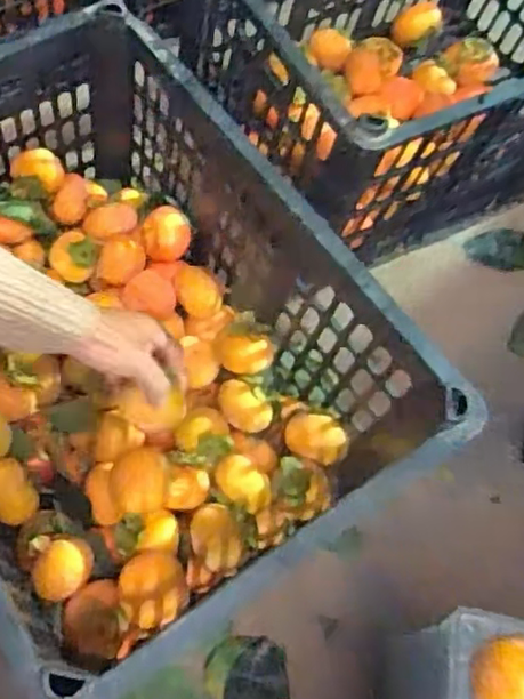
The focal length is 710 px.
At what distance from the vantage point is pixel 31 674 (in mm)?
411

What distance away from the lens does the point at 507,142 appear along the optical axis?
2.681ft

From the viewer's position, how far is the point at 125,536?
65.2 centimetres

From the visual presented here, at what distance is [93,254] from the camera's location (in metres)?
0.719

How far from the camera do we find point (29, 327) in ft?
1.635

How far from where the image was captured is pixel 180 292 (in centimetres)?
73.5

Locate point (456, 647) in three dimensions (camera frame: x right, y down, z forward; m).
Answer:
(0.107, 0.168, 0.468)

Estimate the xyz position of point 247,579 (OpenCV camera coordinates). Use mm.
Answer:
(-14, 136, 460)

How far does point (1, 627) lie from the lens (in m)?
0.424

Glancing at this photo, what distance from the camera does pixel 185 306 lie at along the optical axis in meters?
0.739

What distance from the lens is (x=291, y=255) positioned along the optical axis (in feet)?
2.034

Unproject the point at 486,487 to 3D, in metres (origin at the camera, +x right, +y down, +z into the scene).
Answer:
(0.229, 0.137, 0.835)
